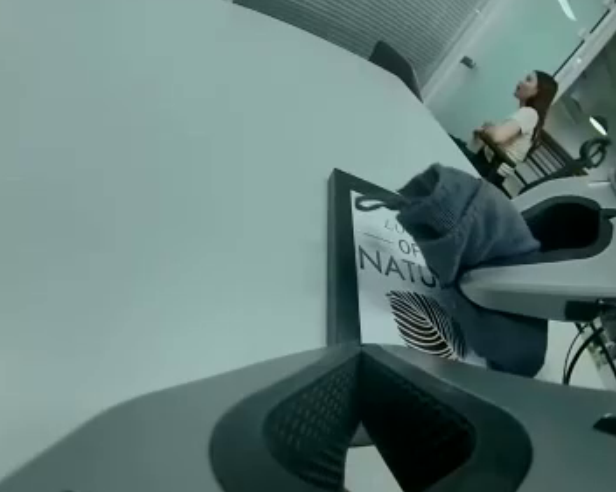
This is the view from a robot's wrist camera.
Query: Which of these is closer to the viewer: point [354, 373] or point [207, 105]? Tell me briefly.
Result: Between point [354, 373] and point [207, 105], the lens is nearest to point [354, 373].
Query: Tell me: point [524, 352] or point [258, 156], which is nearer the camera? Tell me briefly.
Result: Of point [524, 352] and point [258, 156], the camera is closer to point [524, 352].
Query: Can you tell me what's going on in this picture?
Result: A robot gripper holds a dark bluish-grey cloth over a black-framed print on a pale table, while a person sits in the background.
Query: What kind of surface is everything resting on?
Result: A smooth, pale tabletop.
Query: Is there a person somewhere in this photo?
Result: Yes, someone with long hair is sitting in the background.
